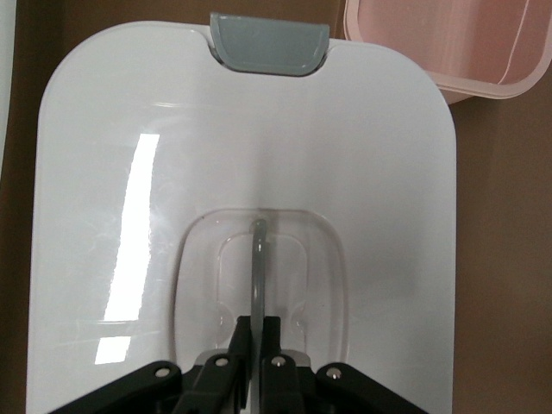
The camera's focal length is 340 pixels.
Point x=325, y=73 is how far from the camera?
A. 18.2 cm B. 9.4 cm

A

Depth of point x=486, y=13 minus depth of point x=349, y=95?
A. 21.4 cm B. 14.1 cm C. 32.4 cm D. 9.3 cm

A

depth of point x=503, y=28 relative to point x=150, y=67, how much more
A. 7.0 cm B. 21.1 cm C. 36.5 cm D. 12.2 cm

B

Find the distance between point x=239, y=161 and the camera.
A. 12.3 cm B. 26.1 cm C. 17.9 cm D. 8.4 cm

C

